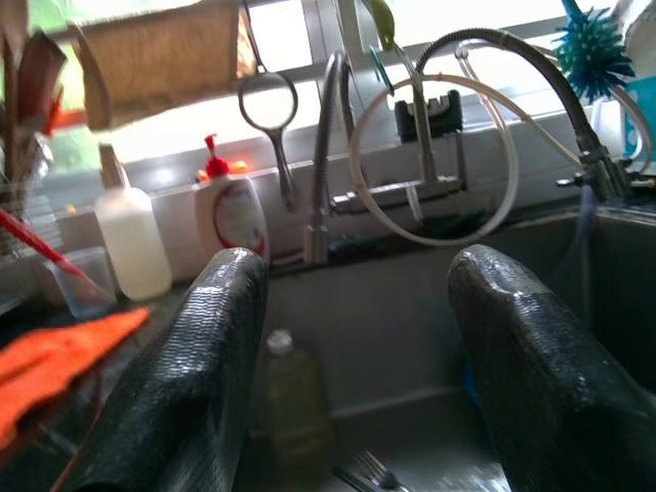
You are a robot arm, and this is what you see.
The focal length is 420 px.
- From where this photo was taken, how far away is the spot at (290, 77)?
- I'd say 55.9 centimetres.
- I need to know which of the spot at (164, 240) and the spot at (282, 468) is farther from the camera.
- The farther one is the spot at (164, 240).
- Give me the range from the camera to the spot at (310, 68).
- It's roughly 55.9 centimetres from the lens.
